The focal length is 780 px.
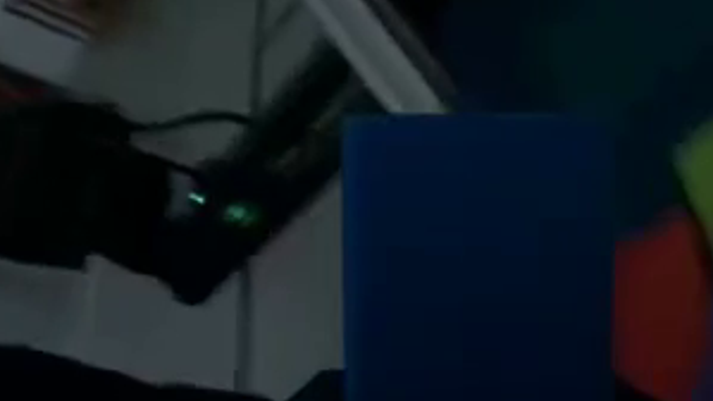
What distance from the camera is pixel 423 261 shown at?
0.09 m

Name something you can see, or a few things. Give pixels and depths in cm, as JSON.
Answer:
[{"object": "blue block", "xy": [480, 373], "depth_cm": 8.4}, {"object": "red block", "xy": [661, 316], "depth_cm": 18.7}]

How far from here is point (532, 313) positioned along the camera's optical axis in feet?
0.28

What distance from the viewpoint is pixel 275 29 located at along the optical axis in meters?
2.84

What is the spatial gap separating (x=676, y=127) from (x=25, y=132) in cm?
35.0

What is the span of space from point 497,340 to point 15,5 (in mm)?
4956

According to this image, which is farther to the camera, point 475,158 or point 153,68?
point 153,68

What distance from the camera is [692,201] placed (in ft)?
0.64

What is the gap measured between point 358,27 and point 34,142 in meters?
0.24

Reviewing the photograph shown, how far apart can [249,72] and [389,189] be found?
2.82 meters

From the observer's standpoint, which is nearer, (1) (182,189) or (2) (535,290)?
(2) (535,290)

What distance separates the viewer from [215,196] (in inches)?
18.61

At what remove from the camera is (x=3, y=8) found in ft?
14.79

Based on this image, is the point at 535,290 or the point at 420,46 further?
the point at 420,46

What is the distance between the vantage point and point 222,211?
0.47 metres

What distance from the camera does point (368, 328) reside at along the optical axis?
0.279 feet

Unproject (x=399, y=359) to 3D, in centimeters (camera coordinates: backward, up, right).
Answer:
(-8.5, -1.8, 0.5)

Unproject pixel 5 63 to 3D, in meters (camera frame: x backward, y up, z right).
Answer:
(-4.533, 0.760, -1.964)
